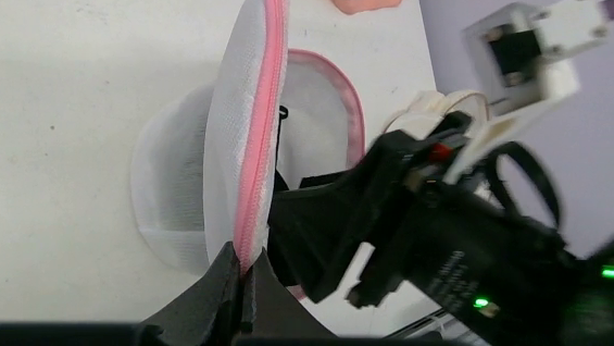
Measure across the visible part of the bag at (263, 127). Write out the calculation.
Physical span: about 21.6 cm
Endpoints: (159, 256), (321, 57)
Apparent span = sqrt((321 - 159)^2 + (256 - 57)^2) = 257 px
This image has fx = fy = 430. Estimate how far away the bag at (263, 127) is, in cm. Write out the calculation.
Depth = focal length * physical span / apparent span = 430 * 21.6 / 257 = 36.1 cm
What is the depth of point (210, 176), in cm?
15.9
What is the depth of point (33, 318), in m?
0.316
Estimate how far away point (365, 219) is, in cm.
19.3
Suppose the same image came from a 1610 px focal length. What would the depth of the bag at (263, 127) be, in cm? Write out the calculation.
Depth = focal length * physical span / apparent span = 1610 * 21.6 / 257 = 135.3 cm
